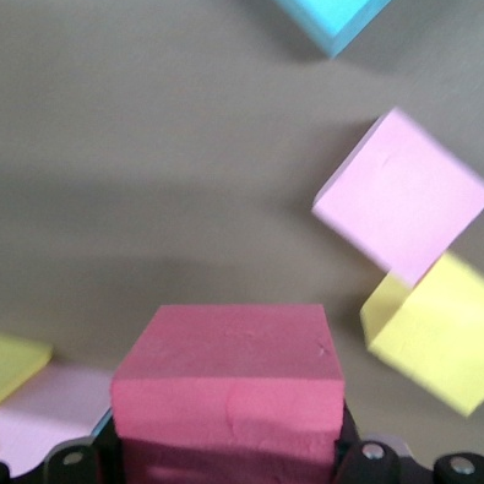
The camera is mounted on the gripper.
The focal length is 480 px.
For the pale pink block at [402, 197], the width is 6 centimetres.
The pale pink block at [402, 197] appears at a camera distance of 22 centimetres.
